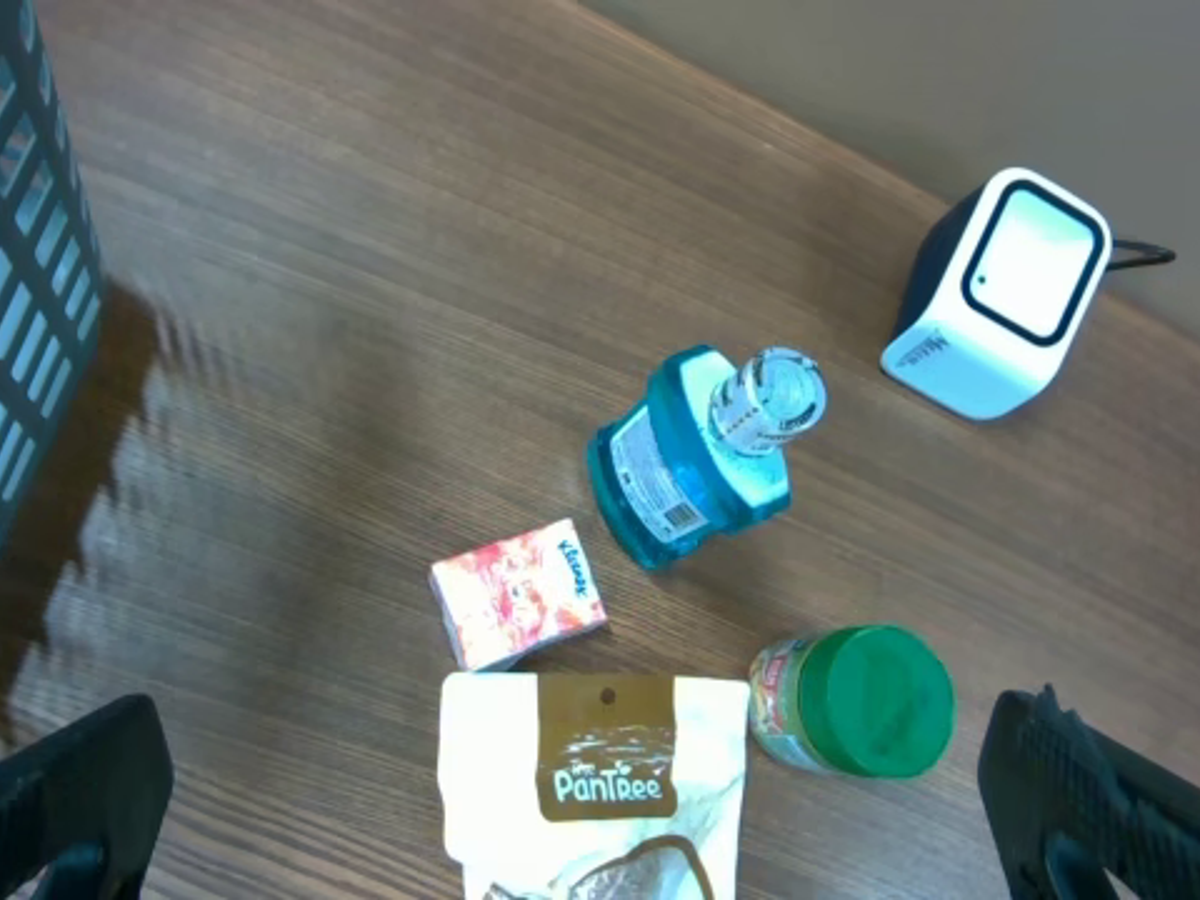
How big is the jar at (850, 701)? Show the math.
Actual size ≈ 9.1 cm
Endpoints: (753, 701), (953, 701)
Size in pixels = 953 − 753 = 200 px
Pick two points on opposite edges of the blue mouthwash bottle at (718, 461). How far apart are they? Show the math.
Actual size ≈ 7.3 cm
Endpoints: (672, 359), (749, 527)
Size in pixels = √((749 − 672)² + (527 − 359)²) = 185 px
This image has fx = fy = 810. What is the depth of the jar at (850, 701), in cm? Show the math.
Distance = focal length × actual size ÷ size in pixels = 810 × 9.1 ÷ 200 = 36.9 cm
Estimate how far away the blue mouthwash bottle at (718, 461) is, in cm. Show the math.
Distance = focal length × actual size ÷ size in pixels = 810 × 7.3 ÷ 185 = 32.0 cm
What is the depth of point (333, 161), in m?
0.455
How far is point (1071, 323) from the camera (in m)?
0.472
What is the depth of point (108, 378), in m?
0.389
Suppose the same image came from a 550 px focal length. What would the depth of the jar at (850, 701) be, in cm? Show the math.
Distance = focal length × actual size ÷ size in pixels = 550 × 9.1 ÷ 200 = 25.0 cm
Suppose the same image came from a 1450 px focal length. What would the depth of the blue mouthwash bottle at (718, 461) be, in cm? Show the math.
Distance = focal length × actual size ÷ size in pixels = 1450 × 7.3 ÷ 185 = 57.2 cm
